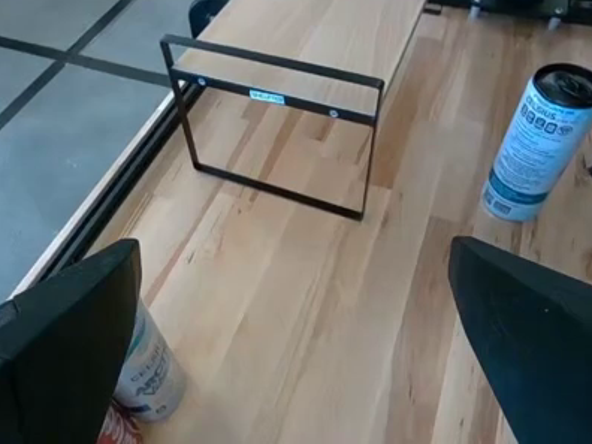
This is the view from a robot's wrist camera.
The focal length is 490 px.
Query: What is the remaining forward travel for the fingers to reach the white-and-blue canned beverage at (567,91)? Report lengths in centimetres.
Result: 29 centimetres
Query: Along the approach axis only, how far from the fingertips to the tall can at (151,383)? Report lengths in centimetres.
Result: 18 centimetres
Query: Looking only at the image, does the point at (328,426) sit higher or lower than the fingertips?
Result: Lower
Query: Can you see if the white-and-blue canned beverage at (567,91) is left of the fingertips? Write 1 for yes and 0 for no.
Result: 0
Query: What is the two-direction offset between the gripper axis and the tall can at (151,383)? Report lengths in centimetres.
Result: Left: 8 centimetres, down: 20 centimetres
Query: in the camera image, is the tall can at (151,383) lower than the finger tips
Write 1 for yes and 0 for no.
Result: 1
